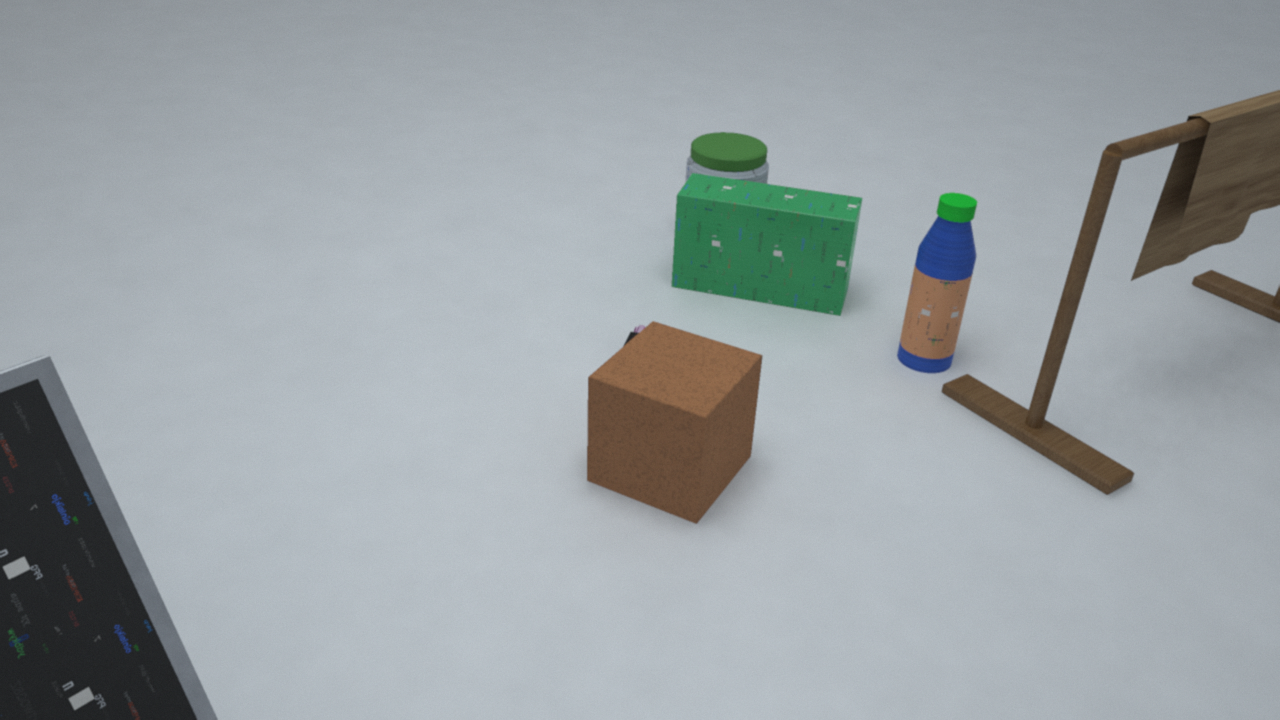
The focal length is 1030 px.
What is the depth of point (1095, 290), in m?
1.045
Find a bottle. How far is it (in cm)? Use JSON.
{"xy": [939, 287], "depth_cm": 85.6}
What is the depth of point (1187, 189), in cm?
80.8
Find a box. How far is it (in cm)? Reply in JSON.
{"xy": [765, 242], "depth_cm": 96.4}
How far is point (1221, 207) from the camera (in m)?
0.806
